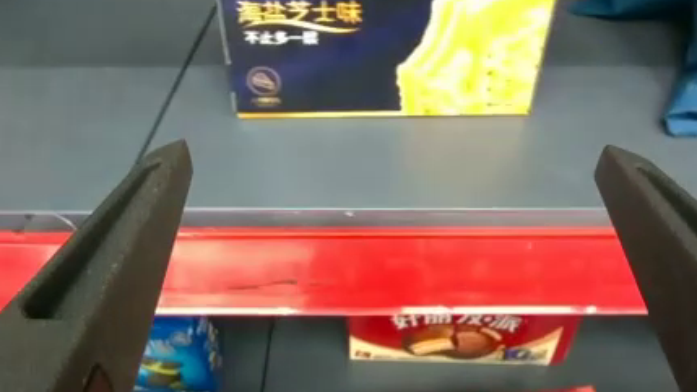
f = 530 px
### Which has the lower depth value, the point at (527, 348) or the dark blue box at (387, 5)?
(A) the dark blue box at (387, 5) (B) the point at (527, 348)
(A) the dark blue box at (387, 5)

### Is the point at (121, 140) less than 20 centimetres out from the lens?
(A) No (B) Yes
(A) No

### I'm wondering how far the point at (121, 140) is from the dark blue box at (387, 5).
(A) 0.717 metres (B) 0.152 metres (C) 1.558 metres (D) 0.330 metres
(B) 0.152 metres

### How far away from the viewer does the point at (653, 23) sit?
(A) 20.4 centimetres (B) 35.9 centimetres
(B) 35.9 centimetres

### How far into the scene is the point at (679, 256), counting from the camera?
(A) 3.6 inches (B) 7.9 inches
(A) 3.6 inches

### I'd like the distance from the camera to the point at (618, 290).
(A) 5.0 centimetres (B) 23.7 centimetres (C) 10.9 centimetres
(B) 23.7 centimetres

